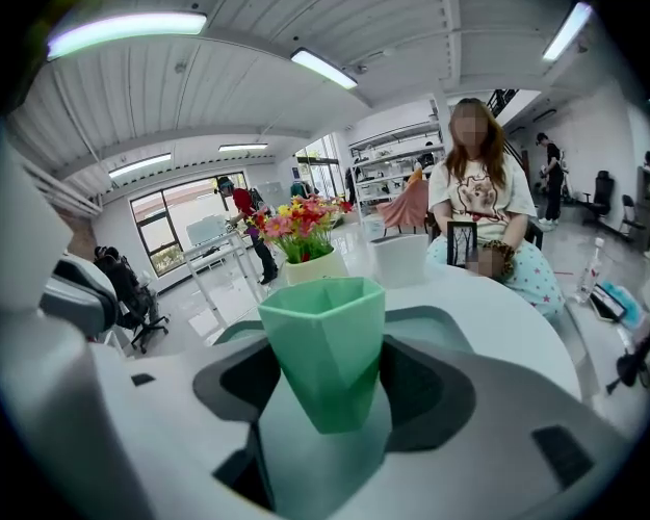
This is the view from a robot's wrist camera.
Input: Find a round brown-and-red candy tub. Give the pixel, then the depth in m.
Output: I can't find the round brown-and-red candy tub in this picture.
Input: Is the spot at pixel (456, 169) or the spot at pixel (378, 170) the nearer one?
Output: The spot at pixel (456, 169).
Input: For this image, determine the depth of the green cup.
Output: 0.06 m.
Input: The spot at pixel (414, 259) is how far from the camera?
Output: 0.24 m.
